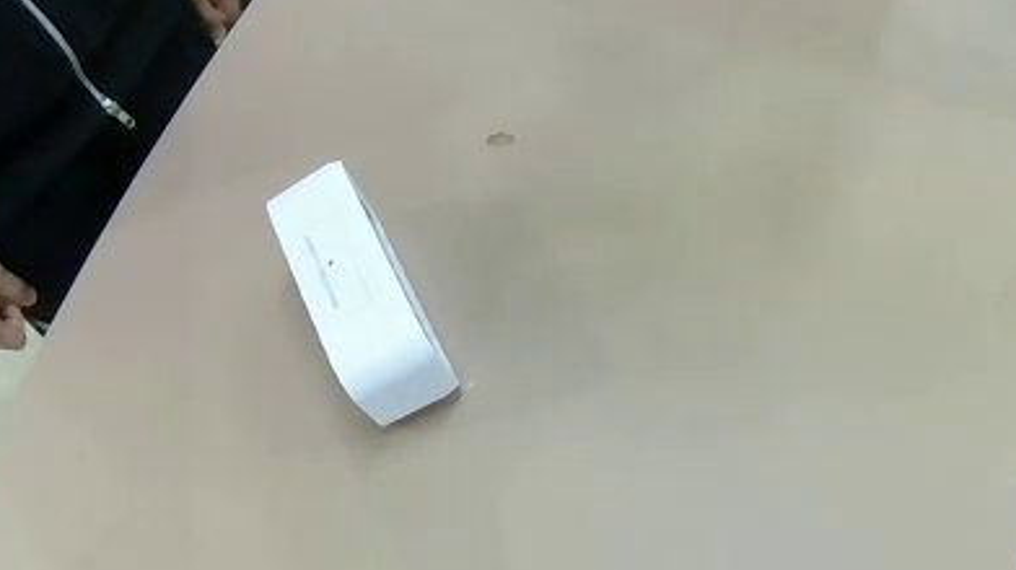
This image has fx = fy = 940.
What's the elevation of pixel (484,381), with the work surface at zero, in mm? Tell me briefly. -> It's 0 millimetres up.
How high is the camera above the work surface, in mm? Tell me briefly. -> It's 461 millimetres up.
